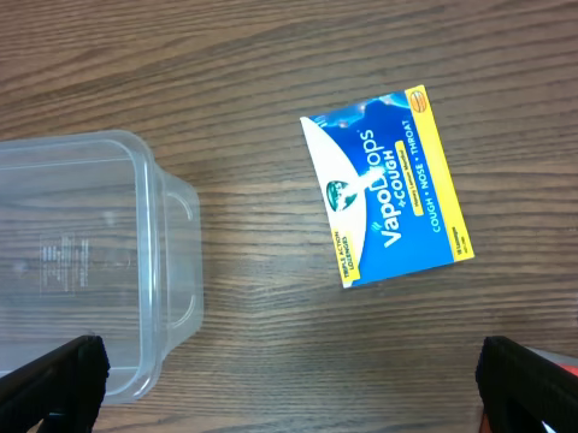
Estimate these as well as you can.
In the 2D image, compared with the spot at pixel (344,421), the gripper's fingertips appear higher.
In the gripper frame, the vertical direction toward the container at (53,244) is down.
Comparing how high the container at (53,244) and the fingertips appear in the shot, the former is higher.
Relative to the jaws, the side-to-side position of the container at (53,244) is 18.3 centimeters to the left.
